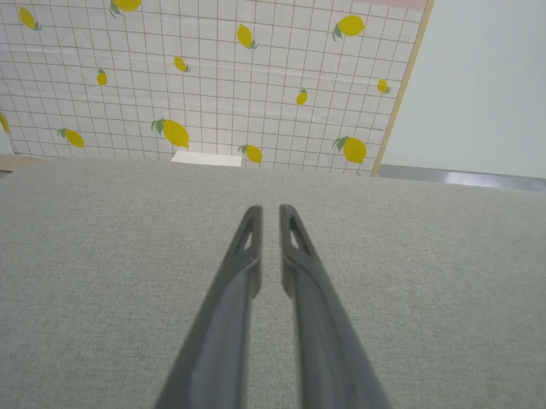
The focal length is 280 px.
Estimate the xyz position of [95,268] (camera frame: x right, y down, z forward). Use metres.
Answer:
(-0.152, 0.055, 0.230)

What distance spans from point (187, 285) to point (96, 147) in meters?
0.91

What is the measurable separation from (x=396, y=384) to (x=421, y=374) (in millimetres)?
21

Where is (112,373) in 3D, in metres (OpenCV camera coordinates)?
(-0.100, 0.105, 0.167)

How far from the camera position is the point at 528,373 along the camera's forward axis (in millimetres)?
197

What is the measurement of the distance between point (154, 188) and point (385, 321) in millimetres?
289

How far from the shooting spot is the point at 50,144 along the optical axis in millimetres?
900

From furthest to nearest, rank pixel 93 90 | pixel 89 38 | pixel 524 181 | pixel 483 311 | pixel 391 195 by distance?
pixel 524 181
pixel 93 90
pixel 89 38
pixel 391 195
pixel 483 311

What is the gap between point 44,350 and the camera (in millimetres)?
172

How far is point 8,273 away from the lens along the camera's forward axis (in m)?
0.22

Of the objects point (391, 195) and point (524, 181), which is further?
point (524, 181)

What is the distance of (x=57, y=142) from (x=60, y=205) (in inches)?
31.94

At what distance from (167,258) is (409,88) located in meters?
1.07

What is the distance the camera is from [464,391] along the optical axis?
0.18 meters

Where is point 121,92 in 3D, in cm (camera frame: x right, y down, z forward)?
(-46.1, -34.4, 80.7)

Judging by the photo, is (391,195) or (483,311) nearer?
(483,311)

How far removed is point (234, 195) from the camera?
34.7 cm

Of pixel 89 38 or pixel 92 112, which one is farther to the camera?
pixel 92 112

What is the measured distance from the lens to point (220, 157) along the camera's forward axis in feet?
3.03

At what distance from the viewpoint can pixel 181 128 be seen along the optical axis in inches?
34.62

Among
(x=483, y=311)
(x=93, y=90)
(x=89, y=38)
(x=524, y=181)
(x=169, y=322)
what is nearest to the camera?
(x=169, y=322)

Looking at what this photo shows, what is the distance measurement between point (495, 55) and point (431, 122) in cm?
28.9

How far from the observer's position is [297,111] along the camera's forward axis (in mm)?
859
